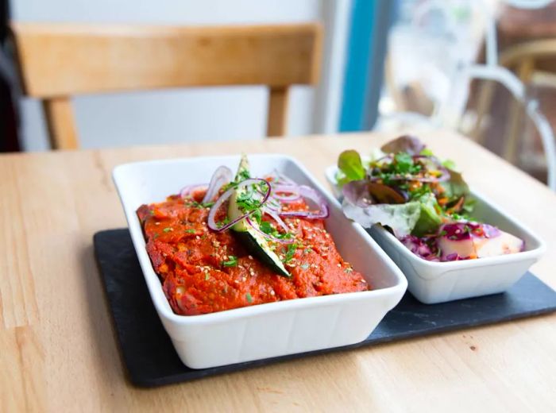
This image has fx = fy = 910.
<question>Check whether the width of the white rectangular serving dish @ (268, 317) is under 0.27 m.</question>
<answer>yes</answer>
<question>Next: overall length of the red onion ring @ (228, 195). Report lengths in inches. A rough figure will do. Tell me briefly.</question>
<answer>The true length of the red onion ring @ (228, 195), not its pixel size, is 2 in.</answer>
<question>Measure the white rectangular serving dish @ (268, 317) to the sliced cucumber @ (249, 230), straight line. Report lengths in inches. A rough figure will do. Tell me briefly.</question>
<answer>From the white rectangular serving dish @ (268, 317) to the sliced cucumber @ (249, 230) it is 3 in.</answer>
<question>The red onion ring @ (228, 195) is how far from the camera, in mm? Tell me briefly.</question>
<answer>The range from the camera to the red onion ring @ (228, 195) is 620 mm.</answer>
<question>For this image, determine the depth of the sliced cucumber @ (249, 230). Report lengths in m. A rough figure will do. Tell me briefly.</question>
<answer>In this image, the depth of the sliced cucumber @ (249, 230) is roughly 0.58 m.</answer>
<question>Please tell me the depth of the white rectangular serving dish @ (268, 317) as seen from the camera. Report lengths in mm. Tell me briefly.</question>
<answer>The camera is separated from the white rectangular serving dish @ (268, 317) by 529 mm.</answer>
